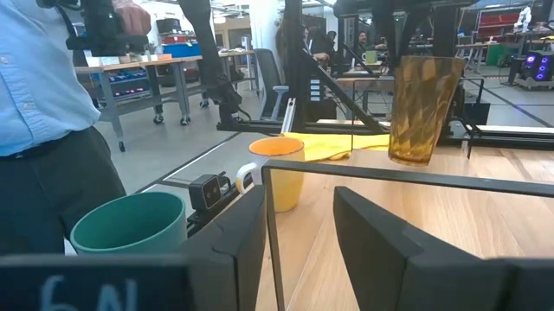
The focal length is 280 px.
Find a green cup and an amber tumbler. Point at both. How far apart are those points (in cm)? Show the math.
Green cup: pixel (137, 225), depth: about 27.2 cm
Amber tumbler: pixel (426, 74), depth: about 41.7 cm
Offset in the image plane: about 40.6 cm
Depth offset = 41.7 - 27.2 = 14.5 cm
Total distance = sqrt(offset in the image plane^2 + depth offset^2) = sqrt(40.6^2 + 14.5^2) = 43.1 cm
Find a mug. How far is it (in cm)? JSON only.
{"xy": [278, 148], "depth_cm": 46.6}
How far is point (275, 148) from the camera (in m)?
0.47
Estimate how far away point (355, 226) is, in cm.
8.3
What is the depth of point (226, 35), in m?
4.26
